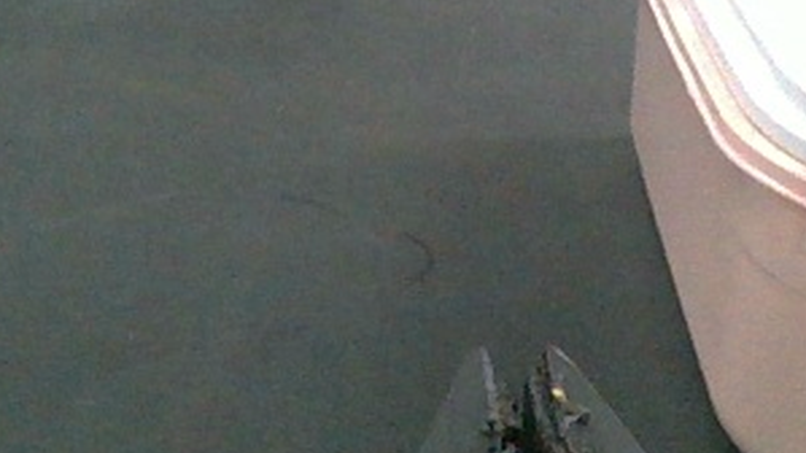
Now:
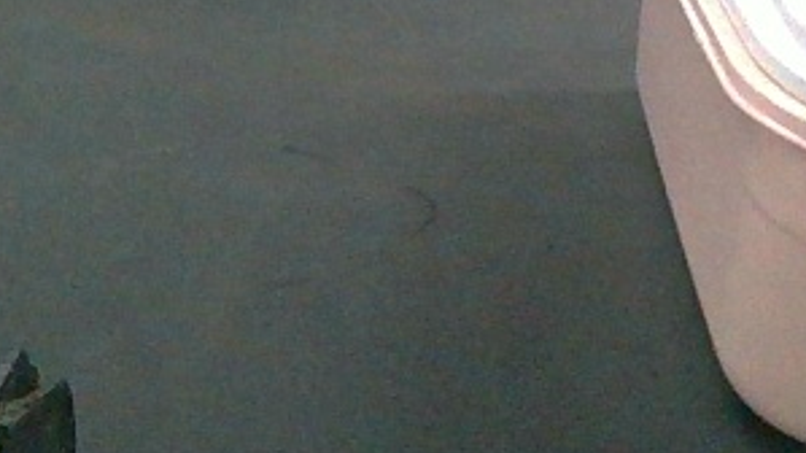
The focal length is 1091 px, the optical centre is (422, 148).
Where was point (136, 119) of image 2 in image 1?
[135, 167]
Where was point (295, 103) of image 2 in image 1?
[292, 150]
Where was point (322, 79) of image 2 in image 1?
[319, 126]
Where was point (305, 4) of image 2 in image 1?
[303, 50]
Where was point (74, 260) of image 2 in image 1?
[72, 308]
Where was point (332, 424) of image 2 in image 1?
out of view
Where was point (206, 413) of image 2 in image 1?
out of view
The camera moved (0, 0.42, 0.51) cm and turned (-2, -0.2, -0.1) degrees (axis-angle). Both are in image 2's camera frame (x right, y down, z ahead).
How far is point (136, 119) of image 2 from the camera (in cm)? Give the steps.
In image 1: (135, 167)
Lens distortion: small
With the camera's turn undone = (135, 167) rotated by (2, 0.2, 0.1) degrees = (139, 128)
Disparity in y = 128 - 119 = 9 px, too small to triangulate
Depth ≈ 57.1 cm
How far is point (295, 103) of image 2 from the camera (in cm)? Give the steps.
In image 1: (292, 150)
Lens distortion: small
With the camera's turn undone = (292, 150) rotated by (2, 0.2, 0.1) degrees = (296, 112)
Disparity in y = 112 - 103 = 9 px, too small to triangulate
Depth ≈ 59.2 cm
